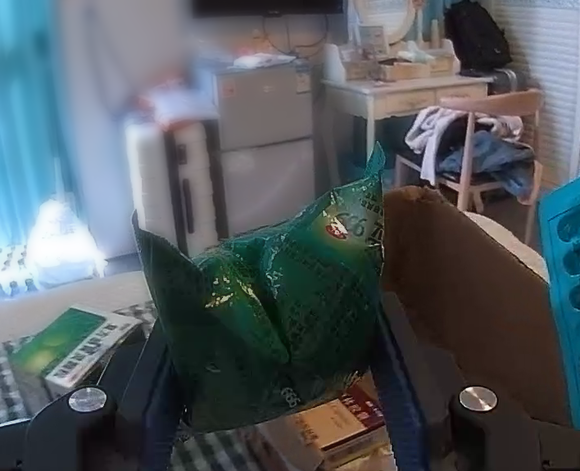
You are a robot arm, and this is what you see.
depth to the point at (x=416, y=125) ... 6.3 ft
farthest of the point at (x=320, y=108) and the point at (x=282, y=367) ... the point at (x=320, y=108)
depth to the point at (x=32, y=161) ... 6.4 ft
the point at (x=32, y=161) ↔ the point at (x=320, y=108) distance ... 4.3 ft
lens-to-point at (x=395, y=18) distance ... 7.4 ft
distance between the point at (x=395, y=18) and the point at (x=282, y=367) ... 8.1 ft
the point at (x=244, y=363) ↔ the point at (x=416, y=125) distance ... 6.4 ft
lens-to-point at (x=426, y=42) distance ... 7.8 ft
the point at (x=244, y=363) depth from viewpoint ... 0.3 ft
